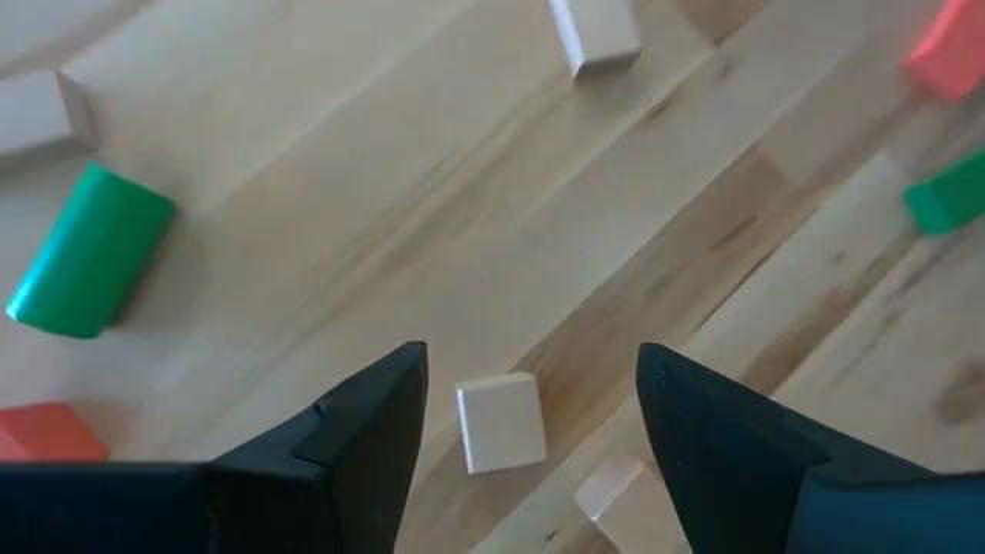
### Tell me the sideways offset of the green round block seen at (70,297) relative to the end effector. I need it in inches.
6.5 in left

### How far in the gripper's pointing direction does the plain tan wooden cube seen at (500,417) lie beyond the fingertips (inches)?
3.2 in

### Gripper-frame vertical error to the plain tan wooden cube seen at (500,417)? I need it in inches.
2.8 in down

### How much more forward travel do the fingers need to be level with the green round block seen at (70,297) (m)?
0.069 m

